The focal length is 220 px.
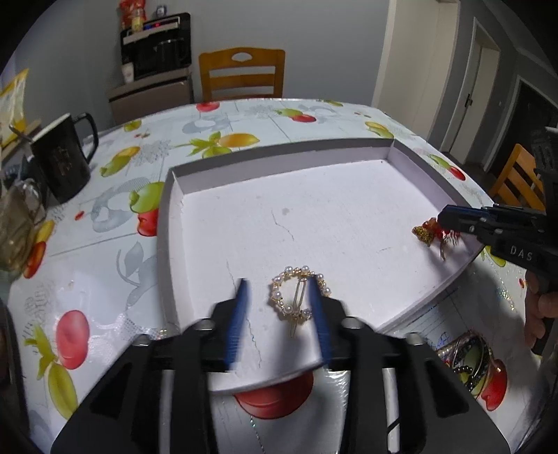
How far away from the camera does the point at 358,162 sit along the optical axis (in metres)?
0.26

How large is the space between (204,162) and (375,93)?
1.70 meters

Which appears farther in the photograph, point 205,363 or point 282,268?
point 282,268

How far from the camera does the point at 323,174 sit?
0.24 meters

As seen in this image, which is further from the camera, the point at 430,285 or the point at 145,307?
the point at 430,285

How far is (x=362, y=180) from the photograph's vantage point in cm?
23.9

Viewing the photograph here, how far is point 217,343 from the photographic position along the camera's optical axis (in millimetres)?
71

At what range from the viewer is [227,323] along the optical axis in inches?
3.22

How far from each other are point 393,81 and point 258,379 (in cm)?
199.1

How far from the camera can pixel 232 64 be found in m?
0.78

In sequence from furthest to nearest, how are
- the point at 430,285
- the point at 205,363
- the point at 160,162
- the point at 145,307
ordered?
the point at 160,162 → the point at 430,285 → the point at 145,307 → the point at 205,363

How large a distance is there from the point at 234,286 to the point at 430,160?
40.5cm

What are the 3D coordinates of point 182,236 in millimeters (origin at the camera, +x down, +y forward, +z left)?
(5, 171, 83)

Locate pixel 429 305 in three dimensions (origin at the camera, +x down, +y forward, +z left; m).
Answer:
(0.062, 0.141, -0.126)

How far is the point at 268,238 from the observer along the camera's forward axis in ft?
0.58

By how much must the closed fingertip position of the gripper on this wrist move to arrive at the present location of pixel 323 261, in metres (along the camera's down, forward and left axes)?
(-0.011, 0.034, -0.035)

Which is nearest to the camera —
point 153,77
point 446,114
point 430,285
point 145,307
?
point 145,307

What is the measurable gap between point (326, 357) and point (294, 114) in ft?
1.40

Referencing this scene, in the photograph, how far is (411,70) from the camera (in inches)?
47.72

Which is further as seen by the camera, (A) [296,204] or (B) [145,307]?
(A) [296,204]

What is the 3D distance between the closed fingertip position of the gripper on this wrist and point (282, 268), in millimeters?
29

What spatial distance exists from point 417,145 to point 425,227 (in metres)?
0.29

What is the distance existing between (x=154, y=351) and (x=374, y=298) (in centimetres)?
14.4

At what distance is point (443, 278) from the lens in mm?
155

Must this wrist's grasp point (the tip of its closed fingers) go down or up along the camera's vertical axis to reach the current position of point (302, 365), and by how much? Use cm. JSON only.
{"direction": "down", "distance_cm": 4.7}

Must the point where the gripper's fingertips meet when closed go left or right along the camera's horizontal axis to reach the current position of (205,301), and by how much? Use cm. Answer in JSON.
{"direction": "left", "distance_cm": 5.1}

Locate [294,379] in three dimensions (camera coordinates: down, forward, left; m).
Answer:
(0.090, 0.108, -0.009)
